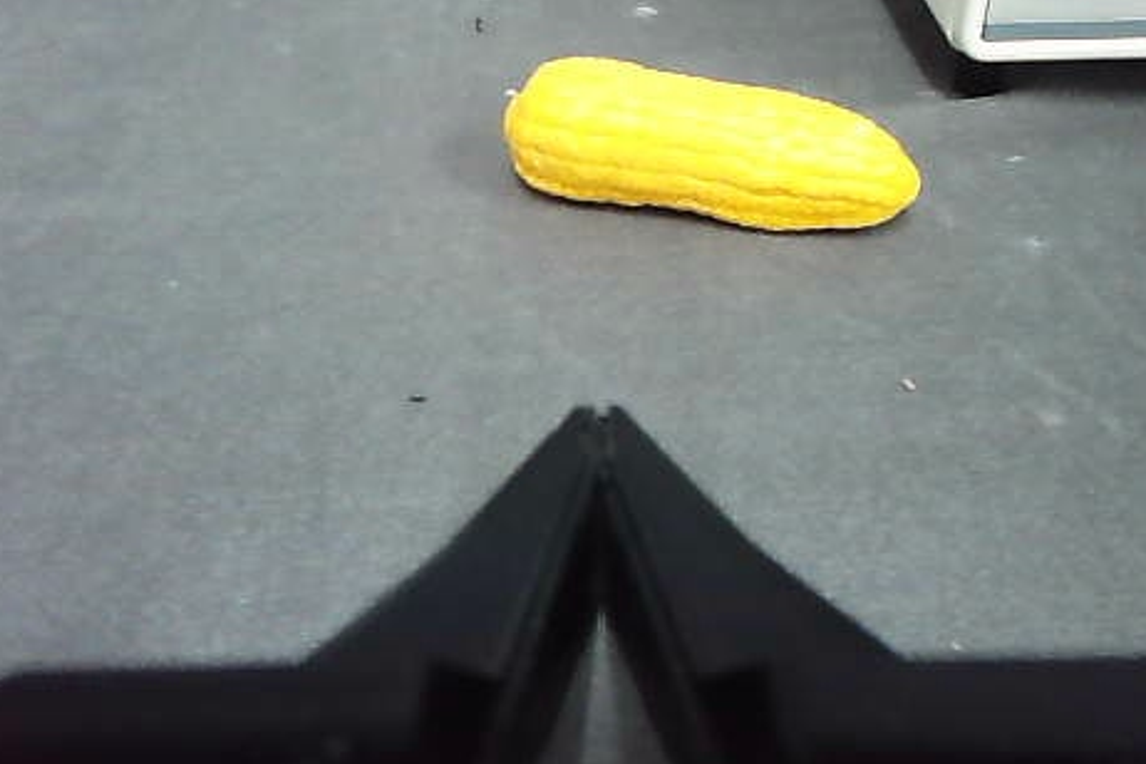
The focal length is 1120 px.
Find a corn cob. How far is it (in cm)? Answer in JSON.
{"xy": [710, 145], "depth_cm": 35.2}
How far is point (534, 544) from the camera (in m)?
0.095
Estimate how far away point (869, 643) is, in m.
0.081
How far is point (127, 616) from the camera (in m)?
0.248
